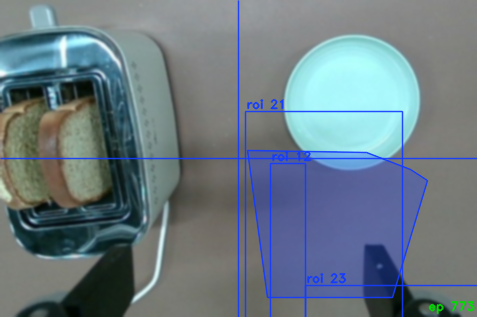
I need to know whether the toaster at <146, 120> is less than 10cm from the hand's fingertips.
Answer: No
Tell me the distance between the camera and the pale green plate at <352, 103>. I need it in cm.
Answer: 58.9cm
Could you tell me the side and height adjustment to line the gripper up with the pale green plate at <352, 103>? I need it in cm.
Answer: Right: 12.5cm, up: 2.6cm
